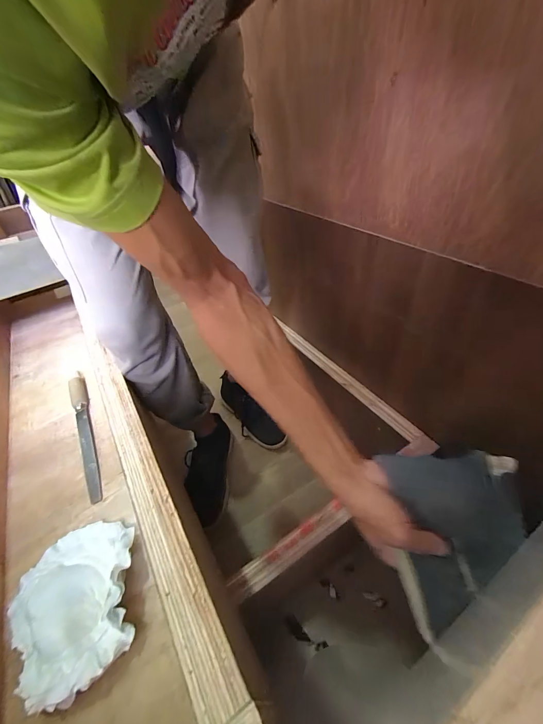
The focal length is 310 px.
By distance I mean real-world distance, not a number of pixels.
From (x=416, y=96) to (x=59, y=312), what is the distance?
101.1 cm

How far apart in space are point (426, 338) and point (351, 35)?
0.421 m

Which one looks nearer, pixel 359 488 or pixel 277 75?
pixel 359 488

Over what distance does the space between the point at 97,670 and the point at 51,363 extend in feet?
2.110

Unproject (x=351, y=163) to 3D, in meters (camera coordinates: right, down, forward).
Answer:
(0.122, -0.304, 0.473)

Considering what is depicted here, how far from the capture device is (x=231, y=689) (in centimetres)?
20.8

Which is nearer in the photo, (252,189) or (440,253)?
(440,253)

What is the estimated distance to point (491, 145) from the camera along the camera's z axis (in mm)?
317

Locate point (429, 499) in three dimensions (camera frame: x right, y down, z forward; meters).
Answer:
(0.191, 0.166, 0.372)

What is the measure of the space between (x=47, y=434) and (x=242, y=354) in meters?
0.493

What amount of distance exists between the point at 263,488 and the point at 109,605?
439mm

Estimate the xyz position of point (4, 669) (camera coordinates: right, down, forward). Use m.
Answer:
(-0.296, 0.341, 0.343)

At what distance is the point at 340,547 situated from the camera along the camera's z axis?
0.694 meters

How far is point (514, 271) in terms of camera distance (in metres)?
0.346

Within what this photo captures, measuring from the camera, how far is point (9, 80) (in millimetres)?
142

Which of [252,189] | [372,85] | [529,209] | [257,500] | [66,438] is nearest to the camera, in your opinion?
[529,209]

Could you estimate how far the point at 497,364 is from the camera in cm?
42.0

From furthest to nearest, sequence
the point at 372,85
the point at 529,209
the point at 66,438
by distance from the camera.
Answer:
the point at 66,438 → the point at 372,85 → the point at 529,209

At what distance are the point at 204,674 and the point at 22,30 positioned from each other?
14.73 inches

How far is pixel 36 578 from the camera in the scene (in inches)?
15.16

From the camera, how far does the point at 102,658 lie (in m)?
0.315

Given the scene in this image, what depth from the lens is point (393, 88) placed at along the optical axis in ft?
1.228

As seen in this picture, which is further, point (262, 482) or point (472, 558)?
point (262, 482)
